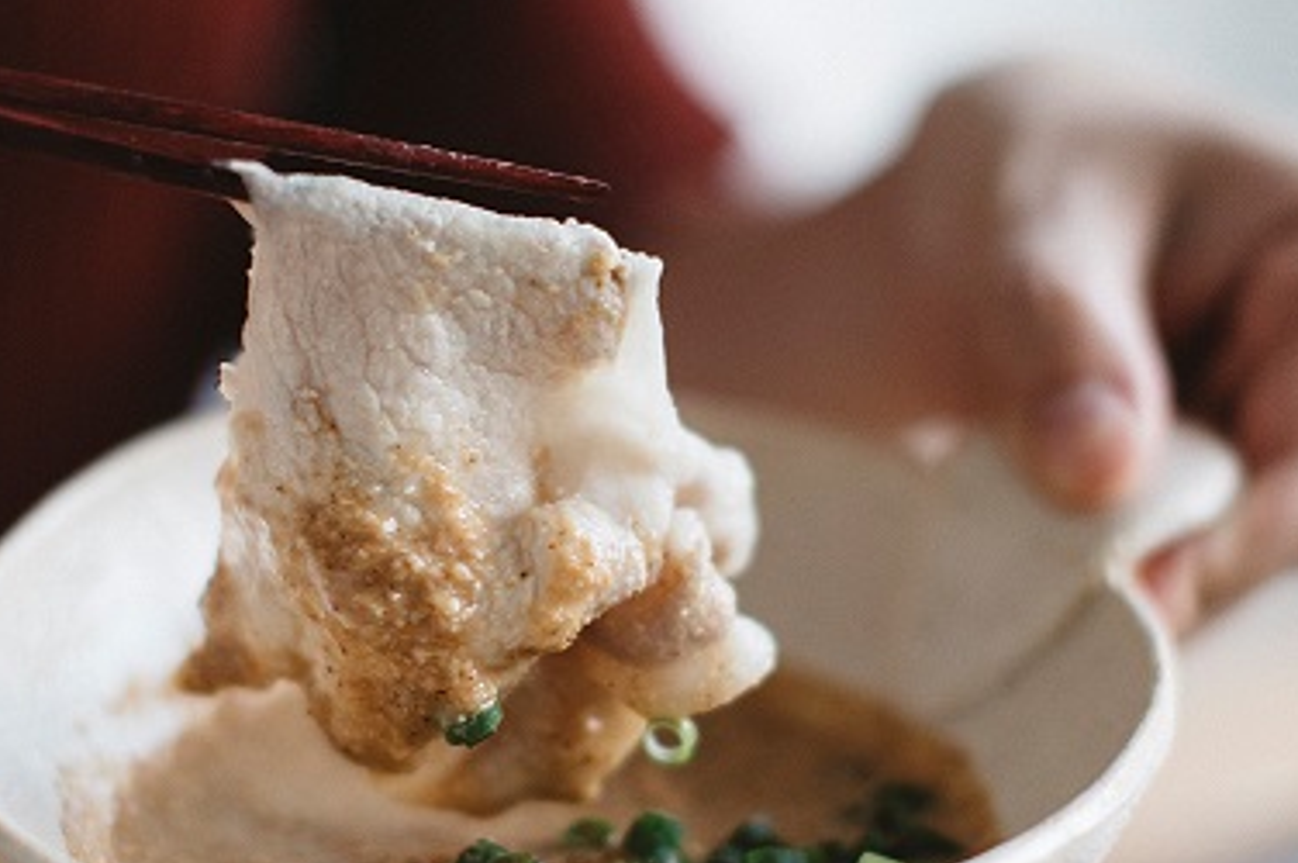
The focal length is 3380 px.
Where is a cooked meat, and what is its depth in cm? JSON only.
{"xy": [471, 498], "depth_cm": 33.0}
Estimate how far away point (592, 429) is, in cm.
33.3
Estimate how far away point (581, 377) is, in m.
0.331
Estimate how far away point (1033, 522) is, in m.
0.408
